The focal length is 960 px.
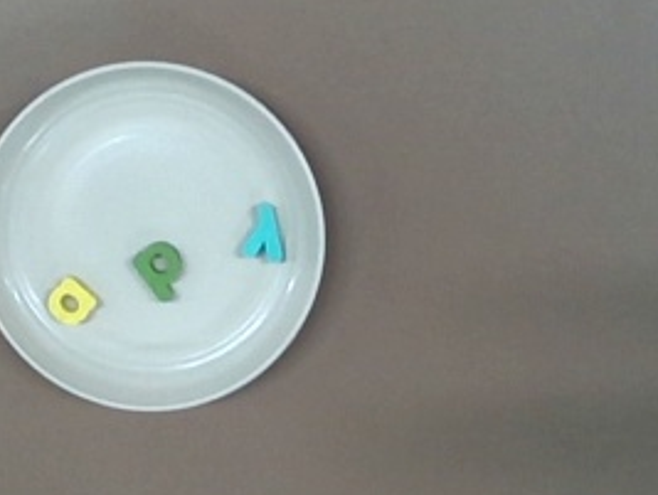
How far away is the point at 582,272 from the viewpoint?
1.864 feet

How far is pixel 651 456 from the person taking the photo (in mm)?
589

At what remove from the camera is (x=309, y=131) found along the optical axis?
54.5 cm

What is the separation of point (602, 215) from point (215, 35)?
240 millimetres

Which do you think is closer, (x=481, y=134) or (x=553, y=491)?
(x=481, y=134)

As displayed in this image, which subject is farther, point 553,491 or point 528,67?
point 553,491

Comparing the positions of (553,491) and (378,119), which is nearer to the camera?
(378,119)

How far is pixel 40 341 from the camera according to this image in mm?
542

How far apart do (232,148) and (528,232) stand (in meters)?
0.175

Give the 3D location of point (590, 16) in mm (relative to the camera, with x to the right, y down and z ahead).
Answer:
(140, -126, 544)

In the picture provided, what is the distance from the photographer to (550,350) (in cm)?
57.5

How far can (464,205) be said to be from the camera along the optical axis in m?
0.558

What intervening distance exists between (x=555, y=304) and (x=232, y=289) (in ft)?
0.609

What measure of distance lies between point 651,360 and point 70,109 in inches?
14.30

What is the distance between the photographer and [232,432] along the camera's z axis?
0.573 metres

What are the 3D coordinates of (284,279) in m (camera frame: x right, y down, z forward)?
(-0.026, 0.018, 0.546)

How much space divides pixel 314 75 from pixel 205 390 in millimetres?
190

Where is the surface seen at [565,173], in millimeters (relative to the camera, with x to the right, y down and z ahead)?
(131, -41, 558)

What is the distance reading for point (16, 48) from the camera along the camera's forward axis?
52.6 cm

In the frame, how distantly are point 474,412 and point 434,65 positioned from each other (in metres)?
0.203

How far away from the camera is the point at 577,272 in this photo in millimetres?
568
